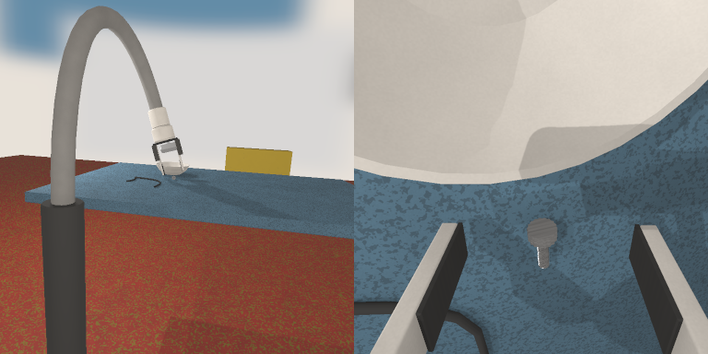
Q1. Camera-to-bolt at (542, 238) range? Use cm.
A1. The camera is separated from the bolt at (542, 238) by 12.6 cm.

Q2. what is distance of the point at (572, 341) to the camera
Use cm.
A2. The point at (572, 341) has a depth from the camera of 22.2 cm.

Q3. Please determine how far apart the point at (687, 267) and the bolt at (542, 238) are. Use cm.
A3. As the crow flies, the point at (687, 267) to the bolt at (542, 238) is 14.6 cm.

Q4. Range to the point at (510, 331)? Use cm.
A4. Measured from the camera, the point at (510, 331) is 18.8 cm away.

Q5. How far does the camera sit from the point at (461, 193)? Use cm.
A5. In this image, the depth of the point at (461, 193) is roughly 11.8 cm.

Q6. Let me know the depth of the point at (628, 183). Use cm.
A6. The camera is separated from the point at (628, 183) by 14.1 cm.

Q7. In this picture, how far from the camera is the point at (687, 267)? Use cm.
A7. The z-distance from the camera to the point at (687, 267) is 20.8 cm.

